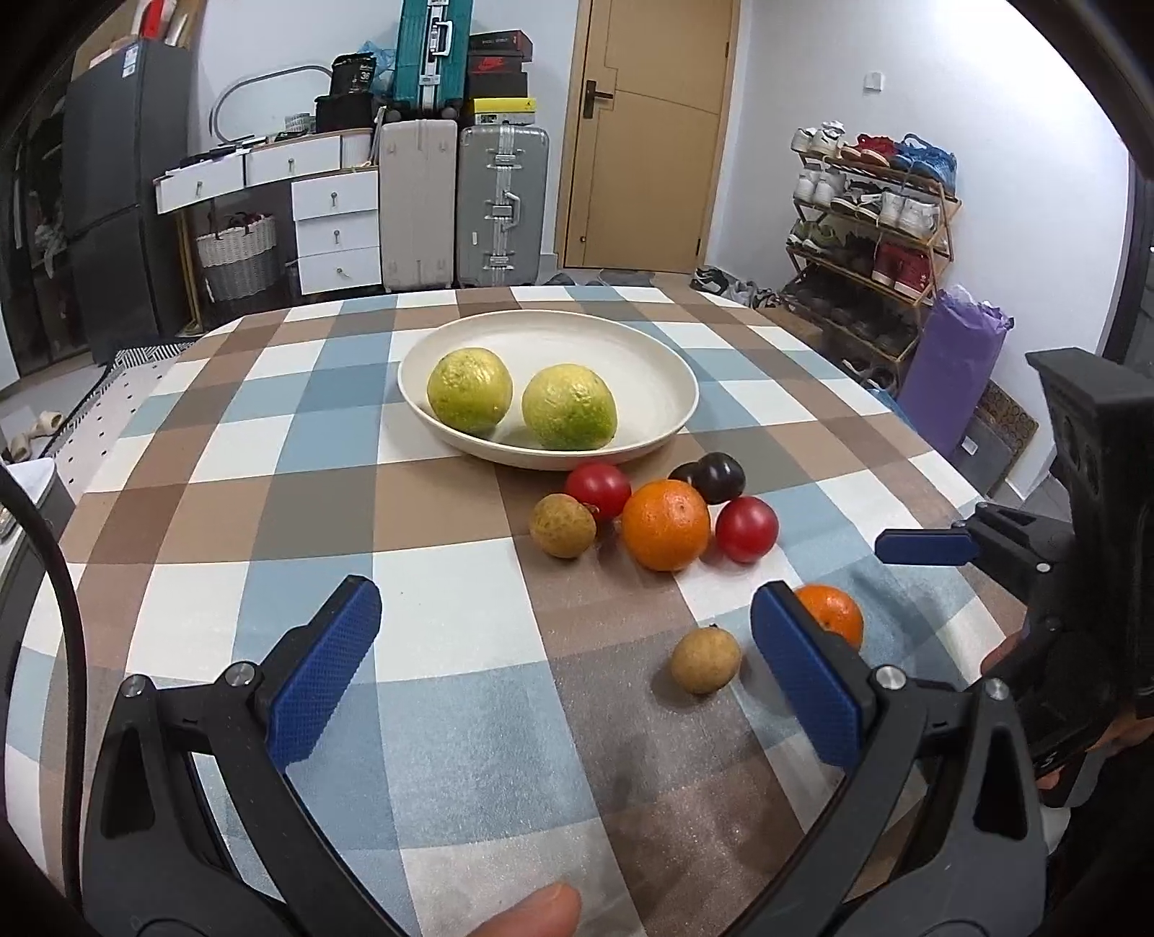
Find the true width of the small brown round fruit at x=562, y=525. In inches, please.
It's about 1.2 in across.
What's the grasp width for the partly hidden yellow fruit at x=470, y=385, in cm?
That'd be about 5.2 cm.
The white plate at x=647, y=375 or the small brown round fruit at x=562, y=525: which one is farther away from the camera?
Probably the white plate.
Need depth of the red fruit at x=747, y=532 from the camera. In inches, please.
About 8.3 in from the camera.
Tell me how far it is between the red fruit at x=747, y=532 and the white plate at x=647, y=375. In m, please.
It comes to 0.190 m.
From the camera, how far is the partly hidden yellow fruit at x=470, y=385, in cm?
25.5 cm or so.
